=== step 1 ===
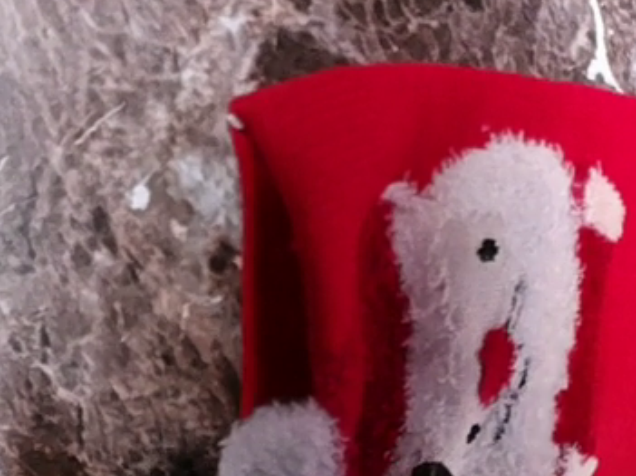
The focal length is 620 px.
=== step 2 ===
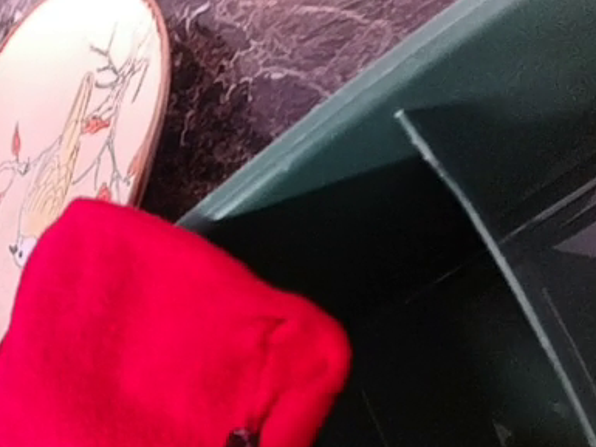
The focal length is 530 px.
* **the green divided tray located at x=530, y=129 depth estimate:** 9.8 centimetres
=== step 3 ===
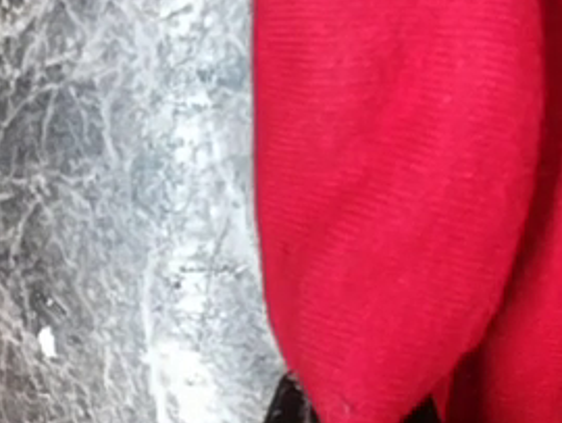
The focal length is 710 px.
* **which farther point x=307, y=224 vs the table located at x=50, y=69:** The table located at x=50, y=69
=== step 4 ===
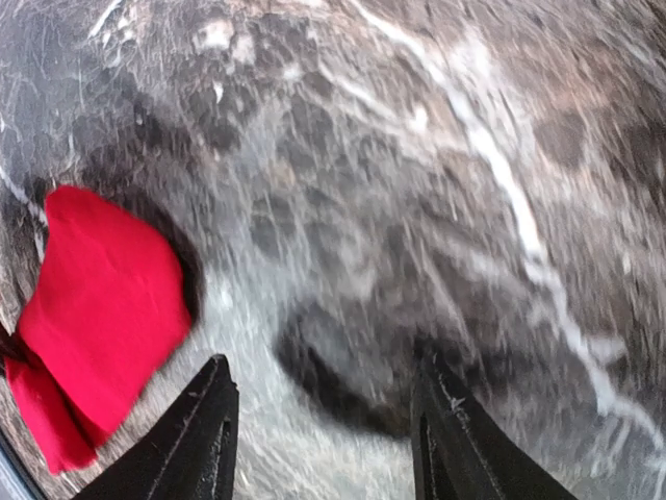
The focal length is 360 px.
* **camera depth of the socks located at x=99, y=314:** 11.3 centimetres
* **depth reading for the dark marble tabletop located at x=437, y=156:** 8.6 centimetres
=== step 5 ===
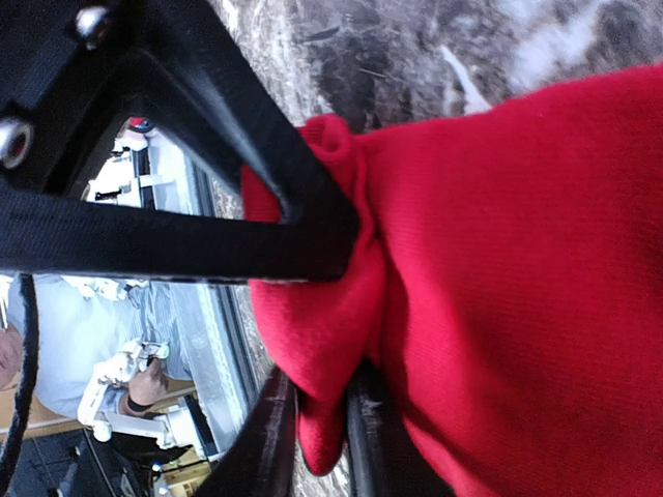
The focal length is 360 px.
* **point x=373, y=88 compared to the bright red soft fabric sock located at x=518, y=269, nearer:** The bright red soft fabric sock located at x=518, y=269
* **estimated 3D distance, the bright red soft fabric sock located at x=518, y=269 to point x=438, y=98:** 3.3 centimetres
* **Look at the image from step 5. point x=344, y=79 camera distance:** 7.9 centimetres
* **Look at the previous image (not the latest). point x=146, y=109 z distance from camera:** 11.2 centimetres
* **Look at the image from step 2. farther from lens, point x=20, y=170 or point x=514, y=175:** Point x=20, y=170
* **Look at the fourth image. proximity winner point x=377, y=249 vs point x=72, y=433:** Point x=377, y=249
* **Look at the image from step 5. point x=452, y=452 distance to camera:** 6.2 centimetres
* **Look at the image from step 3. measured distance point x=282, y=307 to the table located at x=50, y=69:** 5.6 centimetres
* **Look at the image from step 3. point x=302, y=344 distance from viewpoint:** 7.1 centimetres
